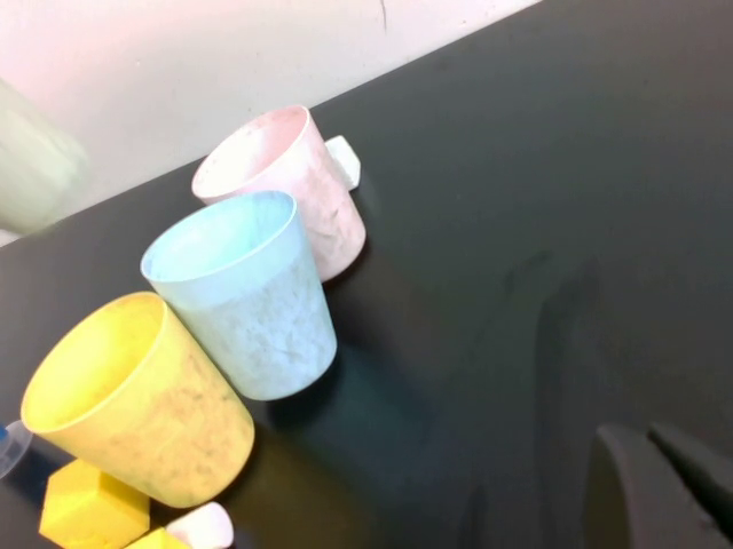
Operator: Say the depth of the spot at <312, 448>. Give it in centimeters. Roughly is fine. Just the number.
Robot: 31
Operator: Kindly provide the distance between the spot at <214, 344> and the spot at <312, 448>. Give it in centimeters. Roughly is fine. Just the number.
Robot: 6
Operator: Depth ordering question: the spot at <95, 262> in front of the spot at <465, 276> relative to the camera? True or false?
Robot: false
